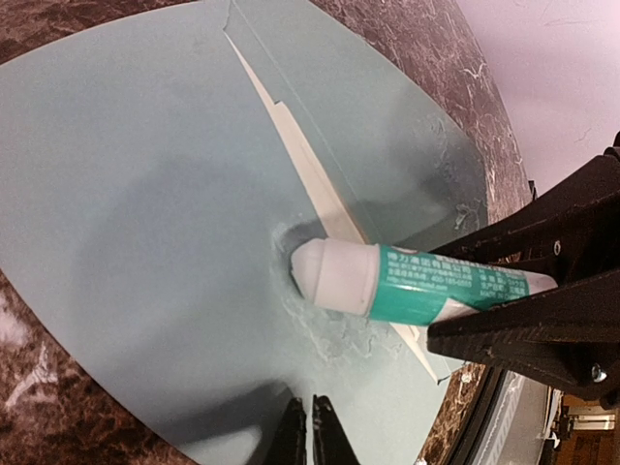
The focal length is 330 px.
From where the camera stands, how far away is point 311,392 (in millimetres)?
101

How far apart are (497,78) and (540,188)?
0.224m

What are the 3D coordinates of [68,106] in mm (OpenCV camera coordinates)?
(-58, -32, 64)

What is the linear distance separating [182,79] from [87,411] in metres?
0.092

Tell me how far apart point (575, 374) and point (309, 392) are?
3.70 inches

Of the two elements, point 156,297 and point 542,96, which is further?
point 542,96

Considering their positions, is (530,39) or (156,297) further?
(530,39)

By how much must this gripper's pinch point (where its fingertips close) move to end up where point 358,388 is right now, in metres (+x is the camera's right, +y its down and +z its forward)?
(0.019, 0.005, 0.023)

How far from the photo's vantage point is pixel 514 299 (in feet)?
0.268

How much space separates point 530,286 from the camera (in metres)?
0.084

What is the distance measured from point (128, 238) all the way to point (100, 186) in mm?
14

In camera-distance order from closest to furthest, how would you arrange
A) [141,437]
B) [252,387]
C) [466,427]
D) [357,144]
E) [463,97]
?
[141,437] → [252,387] → [357,144] → [466,427] → [463,97]

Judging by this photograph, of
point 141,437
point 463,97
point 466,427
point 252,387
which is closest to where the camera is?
point 141,437

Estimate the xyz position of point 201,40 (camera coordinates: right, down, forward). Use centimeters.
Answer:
(-3.3, -6.3, 9.3)

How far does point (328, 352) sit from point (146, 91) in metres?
0.099

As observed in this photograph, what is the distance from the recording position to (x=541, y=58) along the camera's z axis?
41.6 centimetres

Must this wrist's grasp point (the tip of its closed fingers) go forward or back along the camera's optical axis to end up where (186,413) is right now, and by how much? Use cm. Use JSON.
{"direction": "back", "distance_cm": 1.9}

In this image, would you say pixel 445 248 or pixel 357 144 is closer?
pixel 445 248

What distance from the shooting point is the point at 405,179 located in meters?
0.158

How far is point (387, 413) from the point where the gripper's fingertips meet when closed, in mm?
53

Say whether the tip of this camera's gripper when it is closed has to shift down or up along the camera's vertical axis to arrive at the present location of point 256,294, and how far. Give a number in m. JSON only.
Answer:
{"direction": "up", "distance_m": 0.037}

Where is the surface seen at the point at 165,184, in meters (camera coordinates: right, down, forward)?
(-0.035, -0.013, 0.080)

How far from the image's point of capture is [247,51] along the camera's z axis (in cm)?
10.4

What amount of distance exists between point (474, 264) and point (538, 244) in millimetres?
23

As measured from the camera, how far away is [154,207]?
0.077 meters

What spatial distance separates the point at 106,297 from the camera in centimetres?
6.6

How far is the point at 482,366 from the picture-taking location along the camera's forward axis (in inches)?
8.41
